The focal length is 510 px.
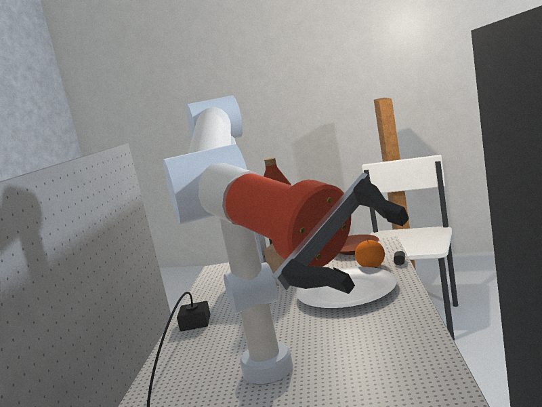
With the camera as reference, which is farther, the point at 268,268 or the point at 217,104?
the point at 268,268

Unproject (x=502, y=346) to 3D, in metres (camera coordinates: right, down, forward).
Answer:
(1.068, 0.662, 2.365)

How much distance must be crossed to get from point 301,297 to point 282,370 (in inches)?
12.29

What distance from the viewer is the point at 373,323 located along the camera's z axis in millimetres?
1022

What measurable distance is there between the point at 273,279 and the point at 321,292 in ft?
1.243

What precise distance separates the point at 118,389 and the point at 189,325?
0.259 m

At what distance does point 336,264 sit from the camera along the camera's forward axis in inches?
54.81

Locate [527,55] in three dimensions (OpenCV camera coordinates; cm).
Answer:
(53.0, -30.6, 106.0)

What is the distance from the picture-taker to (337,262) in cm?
140.2

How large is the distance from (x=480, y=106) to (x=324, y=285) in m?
1.231

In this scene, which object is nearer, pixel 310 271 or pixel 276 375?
pixel 310 271

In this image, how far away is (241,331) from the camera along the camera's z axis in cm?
110.0

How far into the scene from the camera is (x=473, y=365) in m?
2.264

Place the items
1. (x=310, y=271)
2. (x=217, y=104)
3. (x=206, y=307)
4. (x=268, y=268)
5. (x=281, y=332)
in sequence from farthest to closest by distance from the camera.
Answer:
(x=206, y=307) → (x=281, y=332) → (x=268, y=268) → (x=217, y=104) → (x=310, y=271)

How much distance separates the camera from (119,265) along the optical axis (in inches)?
52.90

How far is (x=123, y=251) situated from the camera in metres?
1.383

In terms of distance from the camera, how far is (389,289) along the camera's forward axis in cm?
112.7

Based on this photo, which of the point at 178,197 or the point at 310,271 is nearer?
the point at 310,271

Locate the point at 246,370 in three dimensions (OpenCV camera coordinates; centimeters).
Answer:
(-4.1, 28.7, 88.4)

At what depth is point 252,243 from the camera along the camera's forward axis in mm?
857

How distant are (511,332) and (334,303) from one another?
687 mm

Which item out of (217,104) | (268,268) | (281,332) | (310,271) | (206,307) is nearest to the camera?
(310,271)

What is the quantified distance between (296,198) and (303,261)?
0.049 meters
